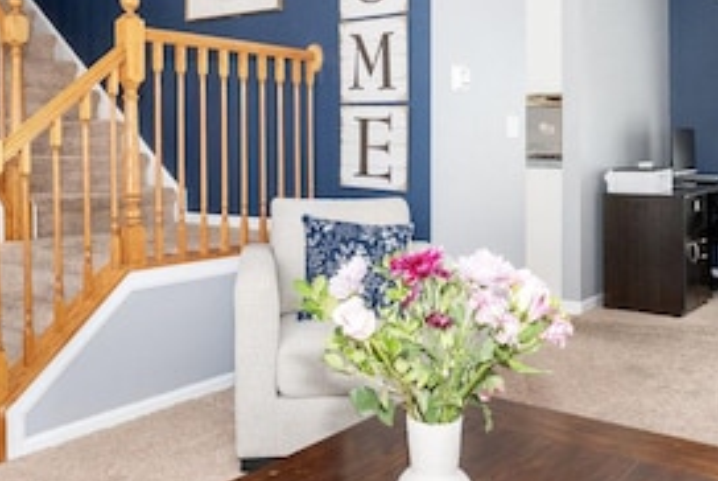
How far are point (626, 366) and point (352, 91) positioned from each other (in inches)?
73.6

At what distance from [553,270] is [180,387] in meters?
2.67

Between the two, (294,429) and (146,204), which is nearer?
(294,429)

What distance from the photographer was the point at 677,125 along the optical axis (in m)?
6.14

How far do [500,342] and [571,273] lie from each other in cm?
382

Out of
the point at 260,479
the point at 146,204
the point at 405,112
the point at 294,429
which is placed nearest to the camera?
the point at 260,479

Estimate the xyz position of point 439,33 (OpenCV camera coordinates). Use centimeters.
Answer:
(37, -95, 349)

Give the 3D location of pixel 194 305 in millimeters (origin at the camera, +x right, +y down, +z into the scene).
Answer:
(-692, 253, 3338)

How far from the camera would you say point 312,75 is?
12.4 feet

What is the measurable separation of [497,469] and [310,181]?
2.43m

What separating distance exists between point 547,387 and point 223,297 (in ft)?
4.84

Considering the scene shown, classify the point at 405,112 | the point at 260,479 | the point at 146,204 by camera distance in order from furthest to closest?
the point at 146,204 > the point at 405,112 > the point at 260,479

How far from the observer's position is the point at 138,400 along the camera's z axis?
320 centimetres

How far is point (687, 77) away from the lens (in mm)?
6043

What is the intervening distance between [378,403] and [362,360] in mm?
89

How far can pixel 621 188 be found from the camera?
5.06m

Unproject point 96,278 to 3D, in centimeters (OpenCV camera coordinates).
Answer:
(-101, 13, 306)

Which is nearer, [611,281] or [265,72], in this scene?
[265,72]

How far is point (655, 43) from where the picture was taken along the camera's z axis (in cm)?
591

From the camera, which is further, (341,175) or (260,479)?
(341,175)

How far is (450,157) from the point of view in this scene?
3.65 meters

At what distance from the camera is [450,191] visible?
144 inches

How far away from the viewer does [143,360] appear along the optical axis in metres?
3.19
